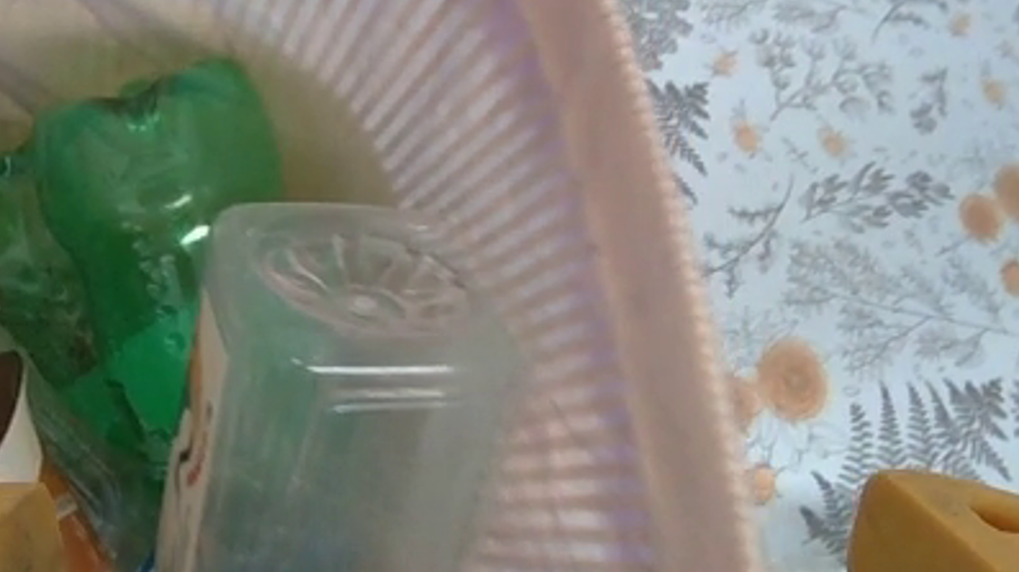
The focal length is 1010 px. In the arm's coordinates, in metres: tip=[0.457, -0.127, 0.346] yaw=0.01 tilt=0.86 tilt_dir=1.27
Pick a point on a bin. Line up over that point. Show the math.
Bin: at (627, 178)
Going straight down, the gripper lands at: (276, 534)
Gap right in the picture ≈ 0.048 m
Gap up in the picture ≈ 0.055 m
Picture right, in the arm's axes = (cos(yaw), sin(yaw)) = (cos(0.01), sin(0.01)) = (1.000, 0.010)
Picture up, in the arm's axes = (-sin(yaw), cos(yaw)) = (-0.010, 1.000)
Move = gap right · picture right + gap up · picture up = 0.048 · (1.000, 0.010) + 0.055 · (-0.010, 1.000) = (0.047, 0.055) m
Target = tip + move = (0.457, -0.127) + (0.047, 0.055) = (0.504, -0.072) m
Distance to move = √(0.047² + 0.055²) = 0.072 m
Already lined up (within 0.02 m)? 0.072 ≥ 0.02, so no
